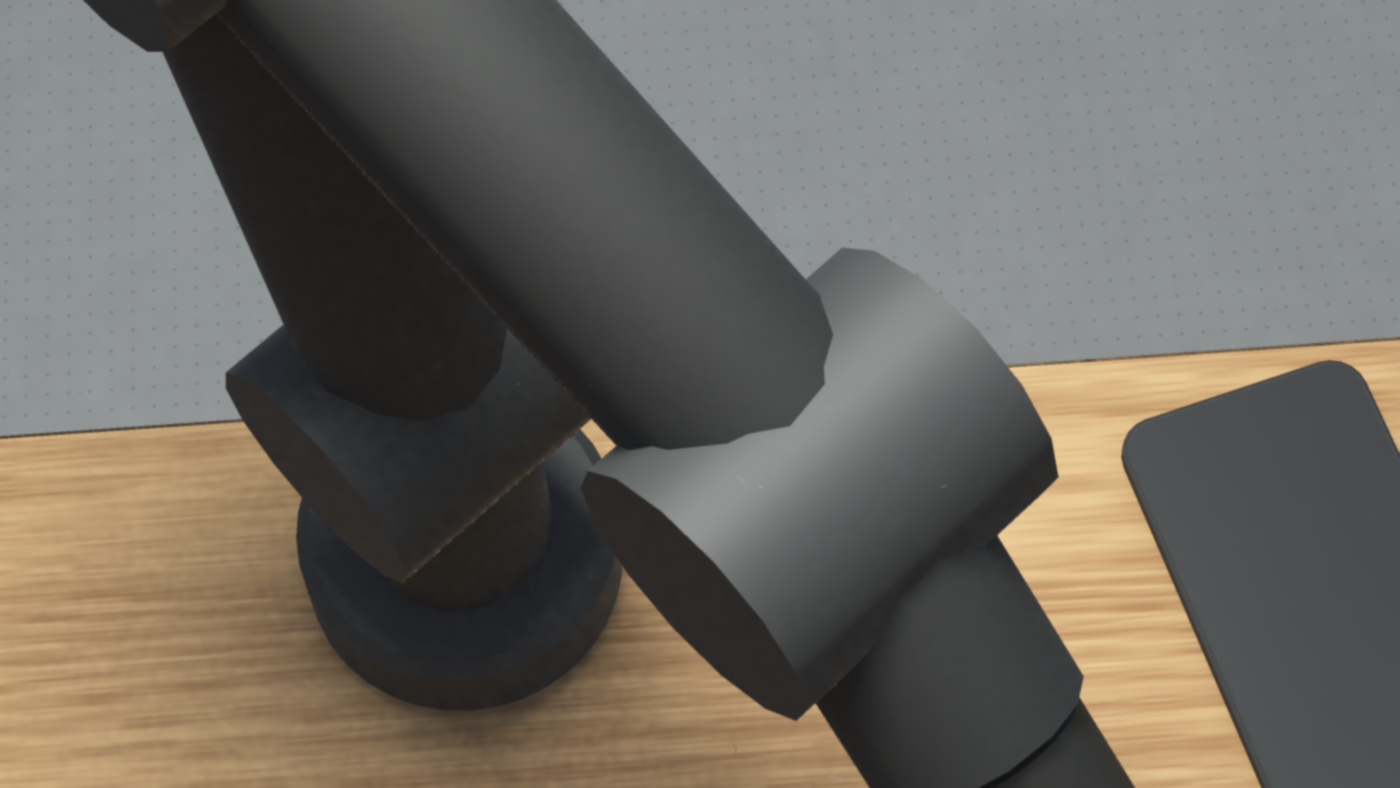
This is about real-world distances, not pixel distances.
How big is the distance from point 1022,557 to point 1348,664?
10.0cm

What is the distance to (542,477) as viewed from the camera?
967mm

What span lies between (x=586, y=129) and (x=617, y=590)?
32.7 cm

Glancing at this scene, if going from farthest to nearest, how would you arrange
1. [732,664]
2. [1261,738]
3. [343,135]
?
[1261,738], [732,664], [343,135]

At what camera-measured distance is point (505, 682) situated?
99.3 centimetres

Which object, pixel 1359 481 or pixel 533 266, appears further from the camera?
pixel 1359 481

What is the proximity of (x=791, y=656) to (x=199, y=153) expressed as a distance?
126.9 cm

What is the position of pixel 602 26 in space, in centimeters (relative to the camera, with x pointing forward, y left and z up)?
(197.3, 5.5, 20.9)

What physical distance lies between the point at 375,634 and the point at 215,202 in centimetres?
97.8

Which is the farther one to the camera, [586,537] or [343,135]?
[586,537]

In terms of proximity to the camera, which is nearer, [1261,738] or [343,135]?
[343,135]

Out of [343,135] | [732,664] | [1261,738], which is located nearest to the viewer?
[343,135]

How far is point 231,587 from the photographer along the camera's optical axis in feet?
3.38

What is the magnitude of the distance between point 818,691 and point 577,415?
0.597 feet

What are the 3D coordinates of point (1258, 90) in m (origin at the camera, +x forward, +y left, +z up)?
(1.948, -0.313, 0.170)

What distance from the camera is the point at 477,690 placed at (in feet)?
3.26

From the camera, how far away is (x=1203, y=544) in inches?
40.19

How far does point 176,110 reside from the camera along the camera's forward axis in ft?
6.42

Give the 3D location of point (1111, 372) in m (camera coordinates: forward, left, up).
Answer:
(1.053, -0.125, 0.007)

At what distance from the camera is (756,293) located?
730 mm

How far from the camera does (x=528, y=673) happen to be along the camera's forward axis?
0.99 m

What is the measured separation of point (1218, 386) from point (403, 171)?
0.40m

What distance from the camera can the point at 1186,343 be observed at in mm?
1886
